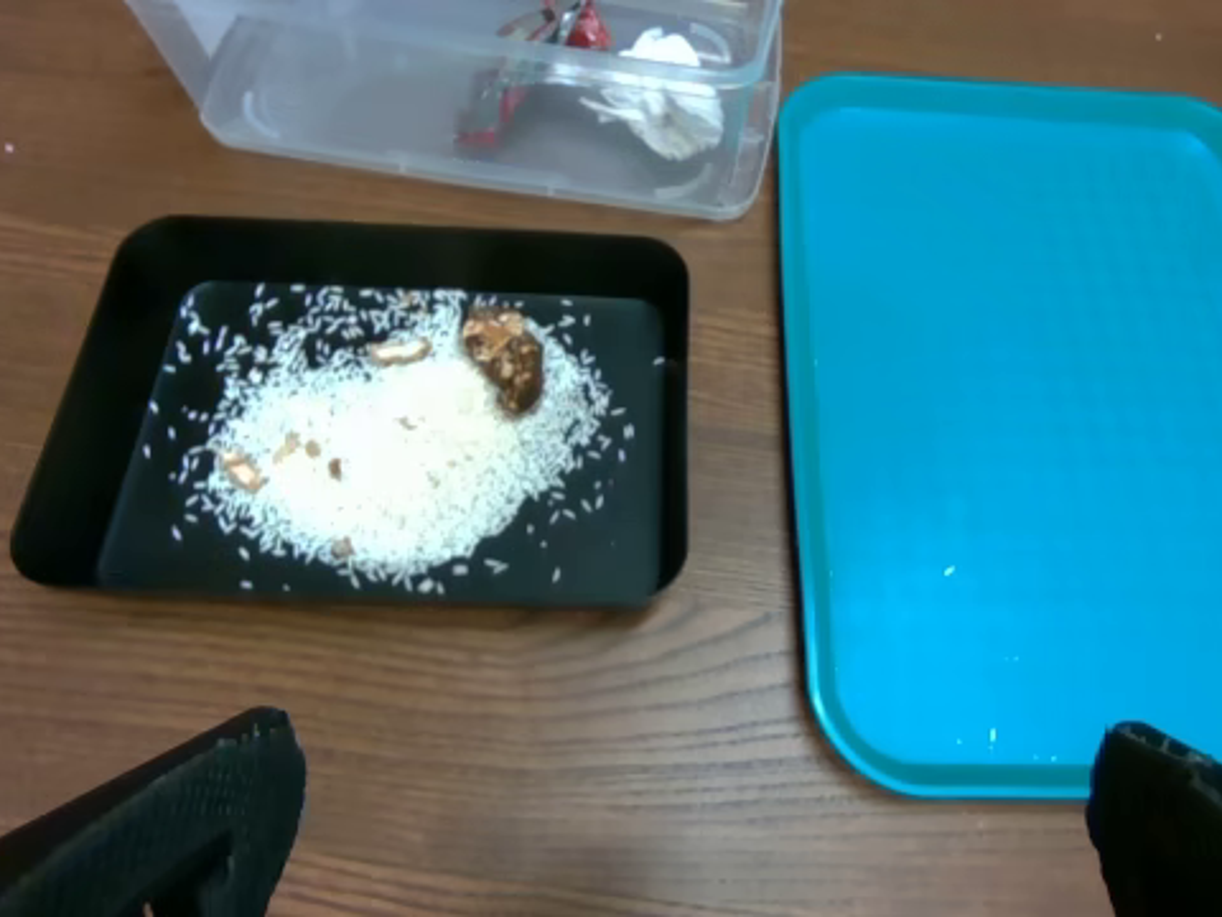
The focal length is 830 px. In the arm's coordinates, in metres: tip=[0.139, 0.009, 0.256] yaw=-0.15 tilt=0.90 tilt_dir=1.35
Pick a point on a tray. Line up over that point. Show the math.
Tray: pixel (1108, 548)
Spot straight below the gripper: (634, 824)
Offset right in the picture ≈ 0.225 m
Offset up in the picture ≈ 0.125 m
Picture right, in the arm's axes = (cos(yaw), sin(yaw)) = (cos(-0.15), sin(-0.15)) = (0.989, -0.149)
Picture up, in the arm's axes = (-sin(yaw), cos(yaw)) = (0.149, 0.989)
Move = offset right · picture right + offset up · picture up = 0.225 · (0.989, -0.149) + 0.125 · (0.149, 0.989) = (0.241, 0.090) m
Goal = tip + move = (0.139, 0.009) + (0.241, 0.090) = (0.380, 0.099) m
Distance to move = √(0.241² + 0.090²) = 0.257 m
Lined up before the move (within 0.02 m)? 0.257 ≥ 0.02, so no
